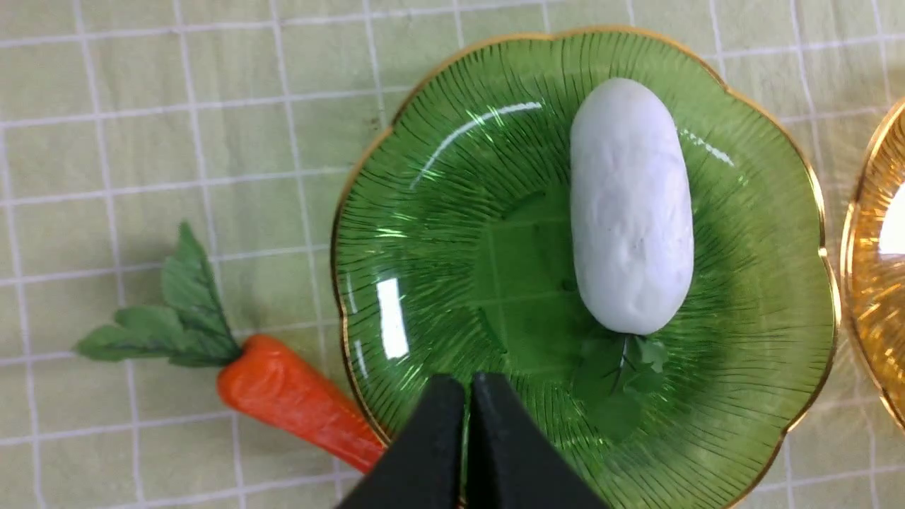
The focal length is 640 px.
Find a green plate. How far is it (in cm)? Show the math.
Pixel: (438, 233)
Edges: (345, 189), (836, 330)
Size in the image = sqrt((836 - 345)^2 + (330 - 189)^2) = 511 px
True size ≈ 24.7 cm
Distance = focal length * true size / size in the image = 640 * 24.7 / 511 = 30.9 cm
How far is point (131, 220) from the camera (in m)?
0.326
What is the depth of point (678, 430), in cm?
33.4
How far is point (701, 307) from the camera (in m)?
0.347
